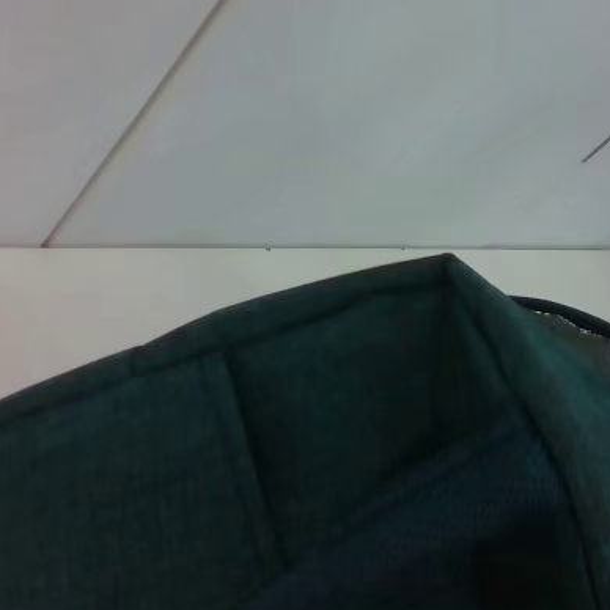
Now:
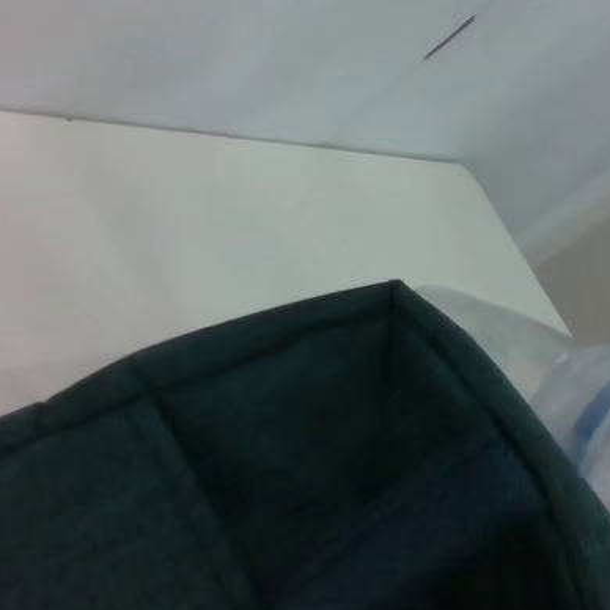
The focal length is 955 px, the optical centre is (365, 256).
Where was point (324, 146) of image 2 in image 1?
[488, 246]
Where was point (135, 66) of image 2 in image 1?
[323, 196]
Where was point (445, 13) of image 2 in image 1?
[599, 122]
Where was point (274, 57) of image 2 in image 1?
[441, 176]
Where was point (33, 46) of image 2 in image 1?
[241, 190]
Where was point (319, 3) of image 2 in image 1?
[481, 128]
